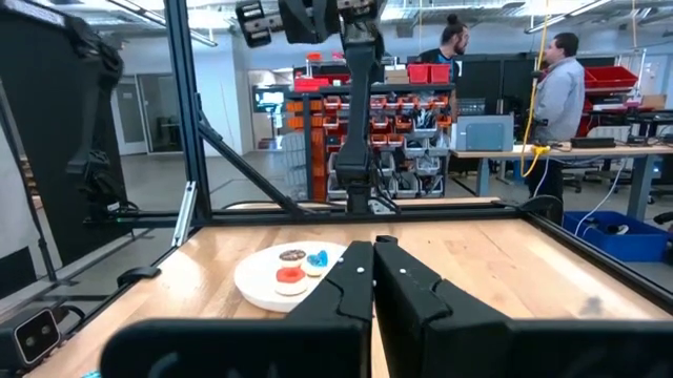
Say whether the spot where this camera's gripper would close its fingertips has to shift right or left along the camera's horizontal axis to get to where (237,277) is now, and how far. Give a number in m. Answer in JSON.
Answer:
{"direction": "left", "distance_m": 0.158}

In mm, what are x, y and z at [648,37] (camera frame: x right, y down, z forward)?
(3883, -1920, 4216)

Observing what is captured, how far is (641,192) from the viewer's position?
2.164 m

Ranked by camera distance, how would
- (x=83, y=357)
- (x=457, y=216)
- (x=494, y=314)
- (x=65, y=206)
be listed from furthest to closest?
(x=65, y=206), (x=457, y=216), (x=83, y=357), (x=494, y=314)

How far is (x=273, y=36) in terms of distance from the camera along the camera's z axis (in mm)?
476

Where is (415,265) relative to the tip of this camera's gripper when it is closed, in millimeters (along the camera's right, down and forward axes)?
(8, 0, -27)

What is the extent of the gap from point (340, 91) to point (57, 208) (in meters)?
2.005

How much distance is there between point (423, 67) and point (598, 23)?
3.776 m

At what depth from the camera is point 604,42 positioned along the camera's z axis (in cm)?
430.1

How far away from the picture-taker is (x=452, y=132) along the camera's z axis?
2.107 m

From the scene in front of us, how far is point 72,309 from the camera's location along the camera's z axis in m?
0.434

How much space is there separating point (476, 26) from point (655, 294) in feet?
16.052

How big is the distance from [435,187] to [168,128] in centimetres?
404.8

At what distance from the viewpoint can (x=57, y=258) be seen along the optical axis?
7.189 feet

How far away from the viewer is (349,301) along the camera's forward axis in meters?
0.064

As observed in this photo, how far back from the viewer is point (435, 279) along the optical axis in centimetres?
7.4

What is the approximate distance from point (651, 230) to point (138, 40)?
225.01 inches

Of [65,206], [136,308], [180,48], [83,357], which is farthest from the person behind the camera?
[65,206]

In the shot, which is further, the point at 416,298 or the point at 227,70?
the point at 227,70

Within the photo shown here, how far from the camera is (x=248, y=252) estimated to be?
62.8 cm

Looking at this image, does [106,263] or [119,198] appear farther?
[106,263]

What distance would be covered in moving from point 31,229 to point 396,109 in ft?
7.923

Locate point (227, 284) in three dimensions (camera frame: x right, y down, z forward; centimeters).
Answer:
(-16.9, 14.3, 51.4)

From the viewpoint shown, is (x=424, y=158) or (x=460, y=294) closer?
(x=460, y=294)

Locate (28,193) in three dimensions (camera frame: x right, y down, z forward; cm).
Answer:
(-191.1, 2.3, 206.4)

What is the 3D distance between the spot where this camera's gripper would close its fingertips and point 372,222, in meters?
0.664

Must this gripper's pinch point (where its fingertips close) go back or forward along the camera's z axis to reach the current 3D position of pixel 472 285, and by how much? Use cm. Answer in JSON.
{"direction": "forward", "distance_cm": 37.9}
